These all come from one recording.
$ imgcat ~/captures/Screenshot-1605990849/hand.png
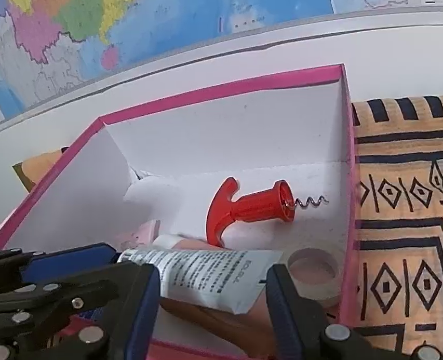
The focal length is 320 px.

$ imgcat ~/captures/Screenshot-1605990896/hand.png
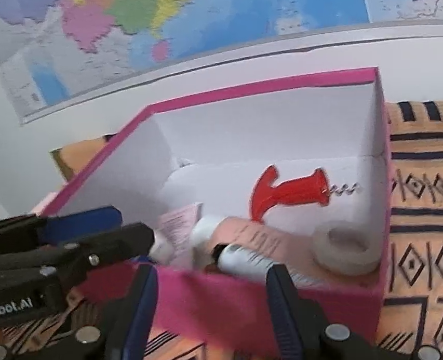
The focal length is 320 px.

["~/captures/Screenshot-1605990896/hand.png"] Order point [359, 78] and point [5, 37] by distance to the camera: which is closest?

point [359, 78]

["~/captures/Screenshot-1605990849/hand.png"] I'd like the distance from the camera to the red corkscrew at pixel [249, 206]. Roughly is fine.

0.28 m

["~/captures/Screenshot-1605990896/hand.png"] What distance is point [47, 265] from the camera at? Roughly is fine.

0.13 m

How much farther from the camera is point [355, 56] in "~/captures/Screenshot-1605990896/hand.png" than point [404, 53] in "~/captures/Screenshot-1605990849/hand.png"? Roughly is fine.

0.06 m

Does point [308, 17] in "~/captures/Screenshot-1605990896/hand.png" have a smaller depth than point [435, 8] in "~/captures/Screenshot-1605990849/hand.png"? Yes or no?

no

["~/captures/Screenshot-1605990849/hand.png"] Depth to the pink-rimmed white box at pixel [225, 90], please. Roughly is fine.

0.30 m

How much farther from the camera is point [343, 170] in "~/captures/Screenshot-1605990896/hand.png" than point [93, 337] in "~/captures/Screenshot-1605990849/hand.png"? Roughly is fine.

0.26 m

